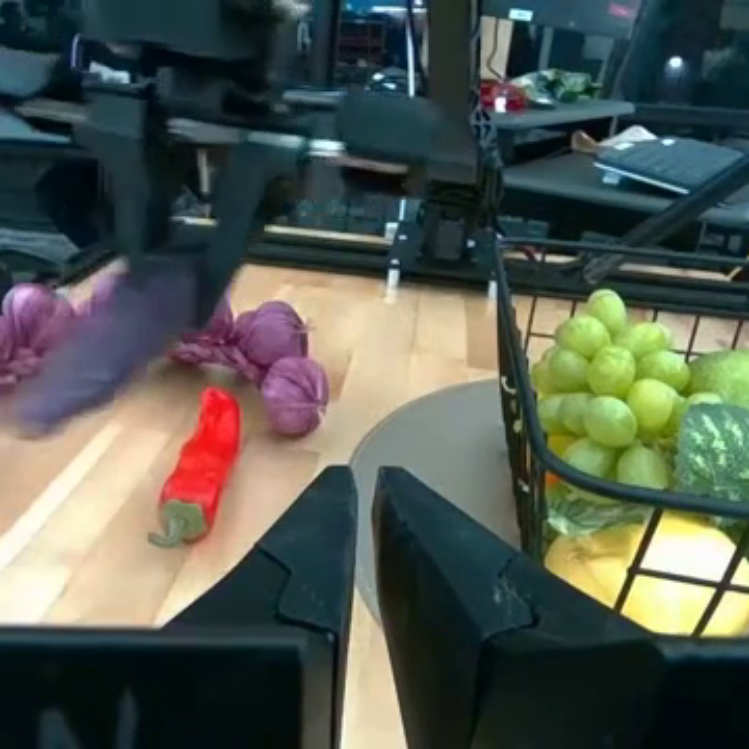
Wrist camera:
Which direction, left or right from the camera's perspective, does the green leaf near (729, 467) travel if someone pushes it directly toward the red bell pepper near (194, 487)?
left
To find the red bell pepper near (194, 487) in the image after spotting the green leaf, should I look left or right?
left
